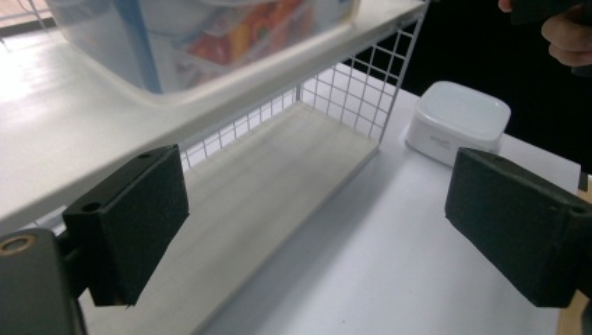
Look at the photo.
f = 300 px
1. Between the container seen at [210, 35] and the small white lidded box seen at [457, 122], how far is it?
My estimate is 36.4 cm.
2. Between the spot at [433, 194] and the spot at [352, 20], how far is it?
My estimate is 25.6 cm.
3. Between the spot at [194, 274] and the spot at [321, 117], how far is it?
My estimate is 29.0 cm.
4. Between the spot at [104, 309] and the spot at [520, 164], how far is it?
My estimate is 54.4 cm.
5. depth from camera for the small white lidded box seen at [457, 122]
The camera is 40.1 cm from the small white lidded box seen at [457, 122].
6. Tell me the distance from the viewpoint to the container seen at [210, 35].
About 14.1 cm from the camera.
